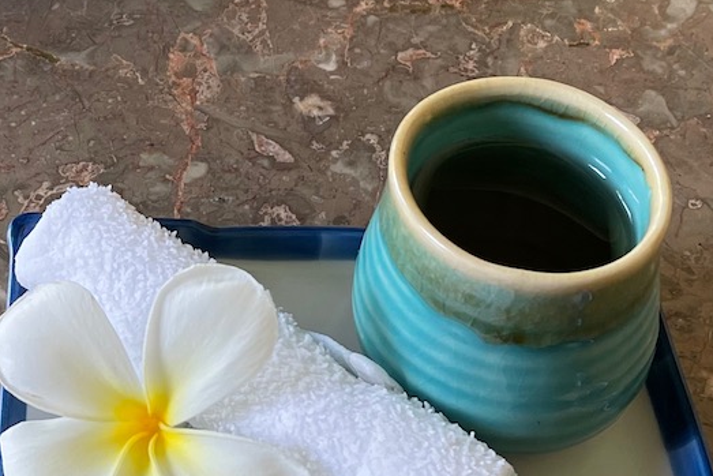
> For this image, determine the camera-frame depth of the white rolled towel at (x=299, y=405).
50.3 cm.
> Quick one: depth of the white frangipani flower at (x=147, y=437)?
Depth: 49.2 cm.
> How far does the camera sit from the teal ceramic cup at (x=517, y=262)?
Maybe 49.8 cm.
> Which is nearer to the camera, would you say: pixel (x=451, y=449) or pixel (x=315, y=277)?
Pixel (x=451, y=449) is nearer.
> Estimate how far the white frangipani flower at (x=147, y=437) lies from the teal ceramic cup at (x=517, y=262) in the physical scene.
Straight line: 9.5 cm.
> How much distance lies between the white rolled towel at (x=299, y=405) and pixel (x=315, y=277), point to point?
My estimate is 7.0 cm.
